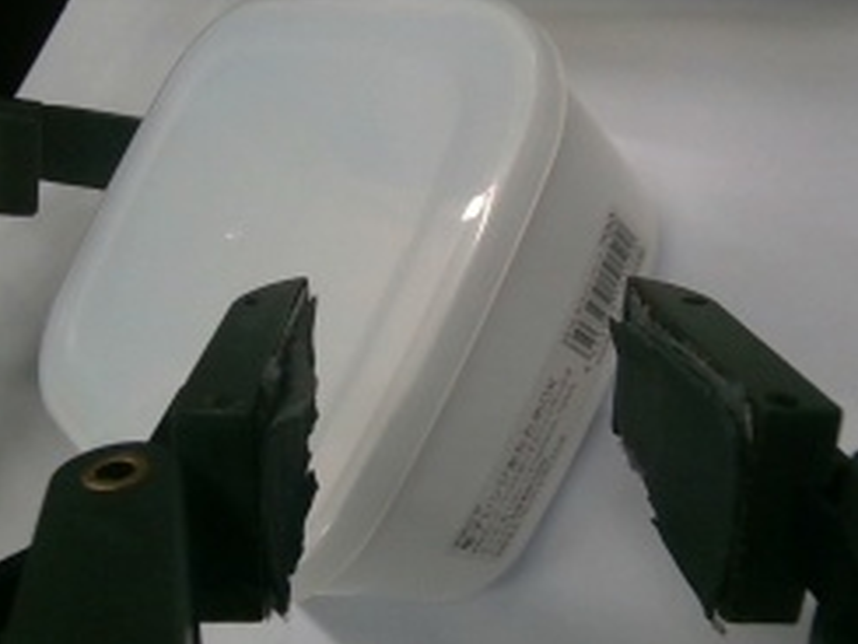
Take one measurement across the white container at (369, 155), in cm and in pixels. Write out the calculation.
Physical span ≈ 12.9 cm
Opposite edges: (130, 154), (596, 405)
Span in the image = √((596 - 130)² + (405 - 154)²) = 529 px
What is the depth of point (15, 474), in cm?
31.0
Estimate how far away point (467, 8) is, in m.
0.137
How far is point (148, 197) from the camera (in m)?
0.184
